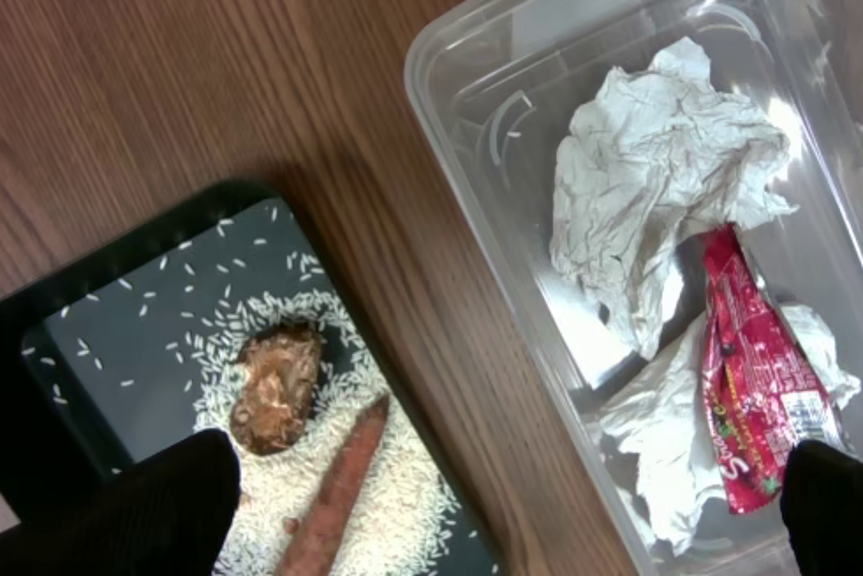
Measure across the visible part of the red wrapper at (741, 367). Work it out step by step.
Physical size ≈ 4.7 cm
Edge pixels: (704, 377), (803, 352)
Apparent size = sqrt((803 - 704)^2 + (377 - 352)^2) = 102 px
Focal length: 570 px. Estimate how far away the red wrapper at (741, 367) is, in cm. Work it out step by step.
Depth = focal length * physical size / apparent size = 570 * 4.7 / 102 = 26.3 cm
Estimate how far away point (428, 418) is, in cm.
31.1
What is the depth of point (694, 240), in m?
0.277
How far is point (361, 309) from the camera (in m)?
0.303
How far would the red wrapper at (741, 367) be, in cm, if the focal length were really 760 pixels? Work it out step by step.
Depth = focal length * physical size / apparent size = 760 * 4.7 / 102 = 35.0 cm
